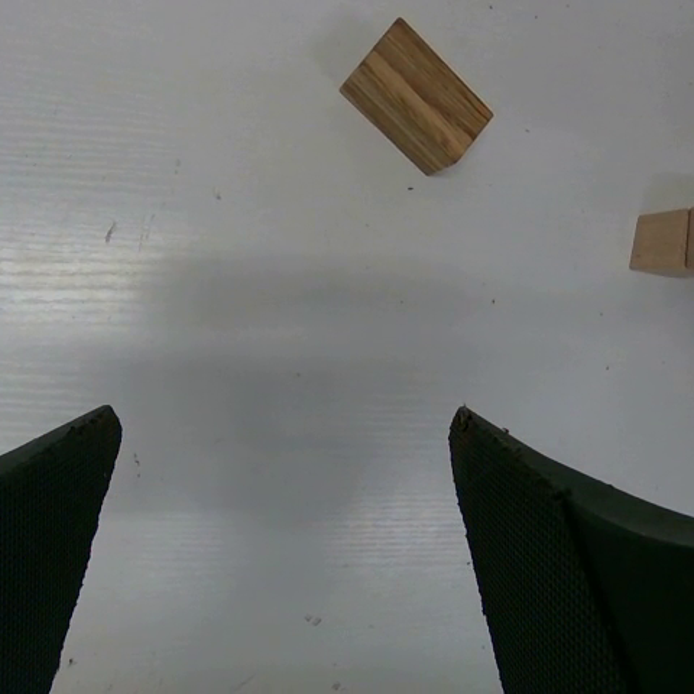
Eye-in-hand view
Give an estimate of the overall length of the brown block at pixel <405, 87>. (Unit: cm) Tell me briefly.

close to 5.8 cm

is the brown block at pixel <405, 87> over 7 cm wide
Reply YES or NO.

NO

